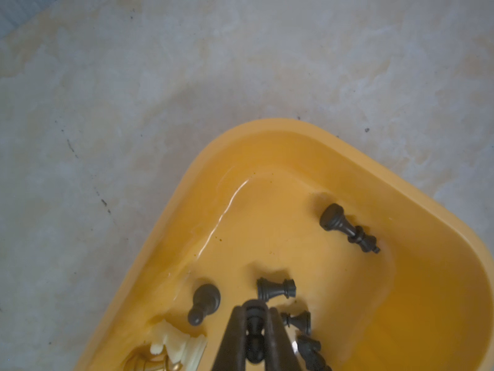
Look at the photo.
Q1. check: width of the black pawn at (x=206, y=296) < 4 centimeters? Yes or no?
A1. yes

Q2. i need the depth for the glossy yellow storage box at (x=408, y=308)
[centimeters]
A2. approx. 13.4 centimeters

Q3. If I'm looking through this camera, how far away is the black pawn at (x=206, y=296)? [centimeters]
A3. approx. 15.0 centimeters

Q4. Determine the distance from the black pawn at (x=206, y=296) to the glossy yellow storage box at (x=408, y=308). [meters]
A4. approx. 0.134 meters

